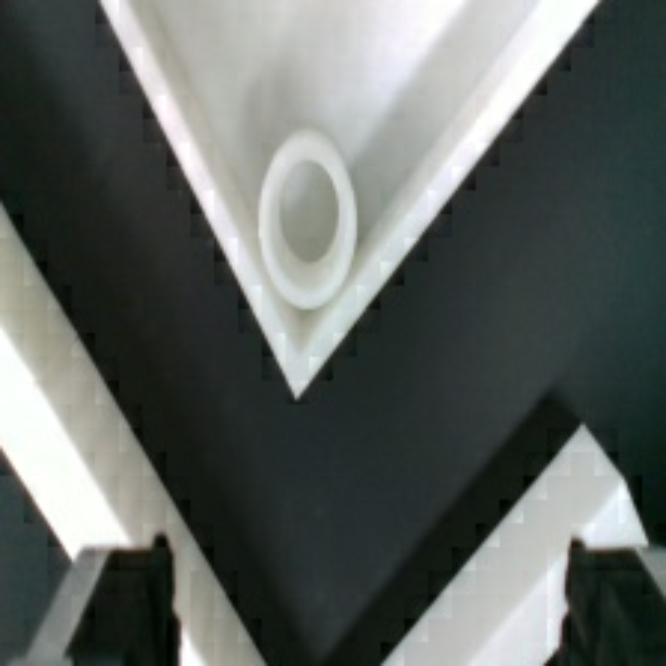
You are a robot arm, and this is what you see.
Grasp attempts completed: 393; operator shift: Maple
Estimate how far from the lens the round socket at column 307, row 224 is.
17.6 cm
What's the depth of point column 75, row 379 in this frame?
17.5 cm
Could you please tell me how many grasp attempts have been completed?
393 grasp attempts
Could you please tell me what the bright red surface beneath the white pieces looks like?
It's actually dark grey and plain.
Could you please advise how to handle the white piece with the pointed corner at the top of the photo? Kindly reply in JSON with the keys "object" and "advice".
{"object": "white piece with a pointed corner", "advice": "Please approach slowly, grip it by its raised edge, and keep the jaws clear of the ring in its corner."}
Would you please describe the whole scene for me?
A white piece with raised edges points downward from the top of the view, with a round ring set in its corner. It rests on a dark surface, with white bar-like pieces at the left and lower right. Dark gripper fingers show at the two bottom corners.
